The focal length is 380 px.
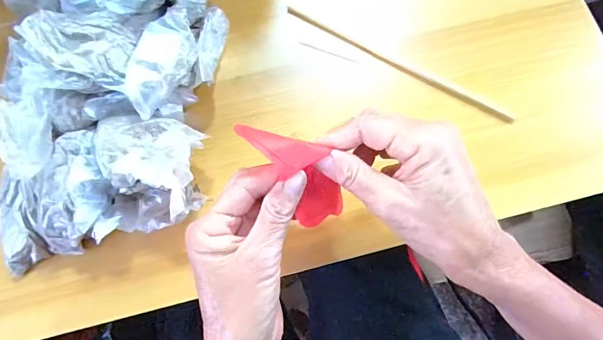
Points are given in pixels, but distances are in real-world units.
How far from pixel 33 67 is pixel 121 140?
76 millimetres

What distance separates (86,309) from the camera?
30.5 centimetres

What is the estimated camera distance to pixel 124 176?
0.897ft

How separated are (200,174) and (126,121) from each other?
0.244ft

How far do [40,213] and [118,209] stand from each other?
0.056 metres

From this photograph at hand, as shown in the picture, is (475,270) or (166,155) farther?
(166,155)

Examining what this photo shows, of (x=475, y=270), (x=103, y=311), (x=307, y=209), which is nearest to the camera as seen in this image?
(x=475, y=270)

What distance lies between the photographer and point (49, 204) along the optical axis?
0.936 ft

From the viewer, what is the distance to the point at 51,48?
271 mm

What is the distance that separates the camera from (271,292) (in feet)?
0.737

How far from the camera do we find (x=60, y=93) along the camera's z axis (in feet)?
0.910

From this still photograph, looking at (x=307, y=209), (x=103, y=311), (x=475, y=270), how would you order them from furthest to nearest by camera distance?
(x=103, y=311) → (x=307, y=209) → (x=475, y=270)

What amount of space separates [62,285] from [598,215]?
688 millimetres

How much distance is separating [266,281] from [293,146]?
8.2cm

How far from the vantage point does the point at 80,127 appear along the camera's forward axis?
0.292 m

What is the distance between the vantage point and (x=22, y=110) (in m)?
0.266

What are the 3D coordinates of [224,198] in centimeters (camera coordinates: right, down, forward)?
(-4.8, 1.8, 23.7)

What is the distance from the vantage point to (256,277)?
221mm

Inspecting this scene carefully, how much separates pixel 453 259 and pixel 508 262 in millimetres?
31

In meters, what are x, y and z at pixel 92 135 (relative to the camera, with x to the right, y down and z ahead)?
(-0.157, -0.026, 0.286)

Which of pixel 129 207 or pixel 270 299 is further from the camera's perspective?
pixel 129 207

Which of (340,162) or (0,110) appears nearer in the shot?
(340,162)

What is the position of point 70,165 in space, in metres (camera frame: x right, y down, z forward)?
(-0.173, -0.003, 0.284)
